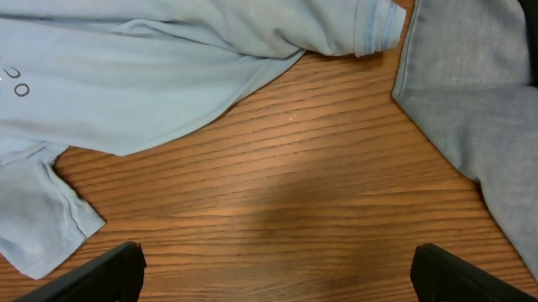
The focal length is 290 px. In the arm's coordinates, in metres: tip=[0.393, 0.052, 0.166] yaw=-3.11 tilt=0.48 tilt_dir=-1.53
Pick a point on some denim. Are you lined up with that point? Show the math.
Denim: at (477, 109)
Spot straight below the gripper: (279, 200)
Error right in the picture ≈ 0.172 m
Error up in the picture ≈ 0.082 m
Picture right, in the arm's axes = (cos(yaw), sin(yaw)) = (cos(-3.11), sin(-3.11)) = (-1.000, -0.032)
Picture up, in the arm's axes = (-sin(yaw), cos(yaw)) = (0.032, -1.000)
Move = error right × picture right + error up × picture up = 0.172 × (-1.000, -0.032) + 0.082 × (0.032, -1.000) = (-0.169, -0.088) m
Goal = tip + move = (0.393, 0.052) + (-0.169, -0.088) = (0.224, -0.036) m
Length of the move = √((-0.169)² + (-0.088)²) = 0.191 m
Lined up (within 0.02 m)? 0.191 ≥ 0.02, so no
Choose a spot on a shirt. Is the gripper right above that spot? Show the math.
Shirt: at (156, 74)
Spot straight below the gripper: (279, 200)
Error right in the picture ≈ -0.120 m
Error up in the picture ≈ 0.122 m
Picture right, in the arm's axes = (cos(yaw), sin(yaw)) = (cos(-3.11), sin(-3.11)) = (-1.000, -0.032)
Picture up, in the arm's axes = (-sin(yaw), cos(yaw)) = (0.032, -1.000)
Move = error right × picture right + error up × picture up = -0.120 × (-1.000, -0.032) + 0.122 × (0.032, -1.000) = (0.124, -0.118) m
Goal = tip + move = (0.393, 0.052) + (0.124, -0.118) = (0.517, -0.066) m
Length of the move = √(0.124² + (-0.118)²) = 0.171 m
Lined up (within 0.02 m)? 0.171 ≥ 0.02, so no
